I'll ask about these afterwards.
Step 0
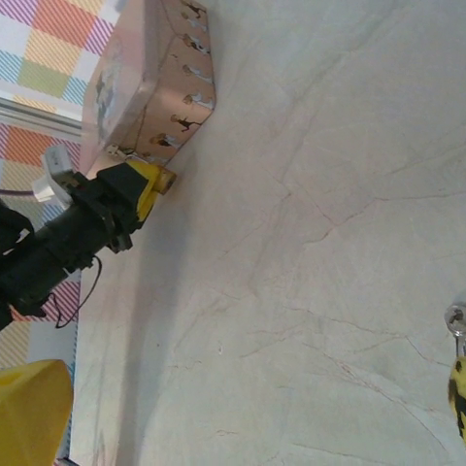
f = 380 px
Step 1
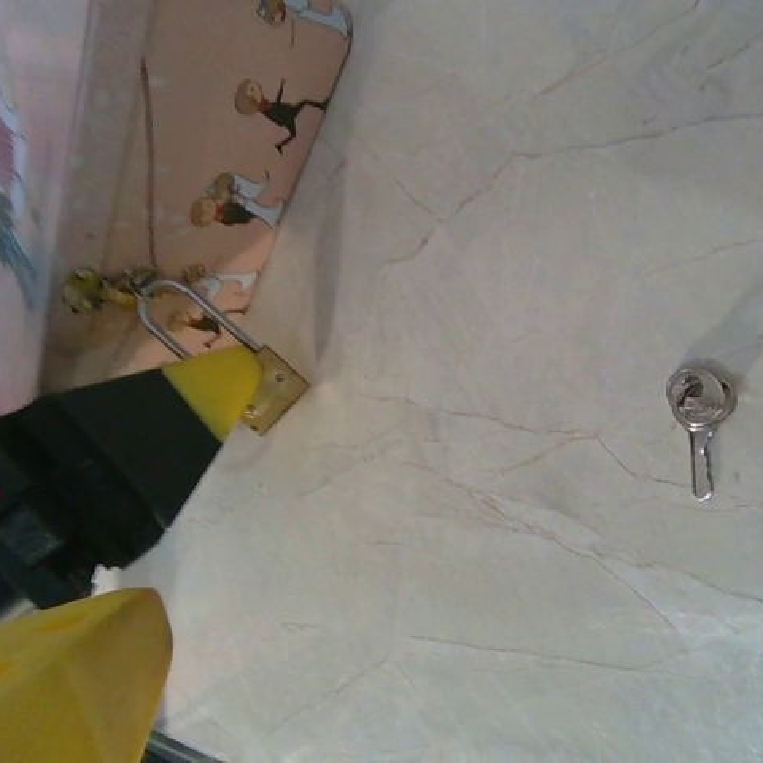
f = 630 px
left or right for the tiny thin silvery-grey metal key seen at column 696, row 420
Right.
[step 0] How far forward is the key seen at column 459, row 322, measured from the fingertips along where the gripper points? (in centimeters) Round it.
9 cm.
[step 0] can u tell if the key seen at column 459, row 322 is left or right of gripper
Right.
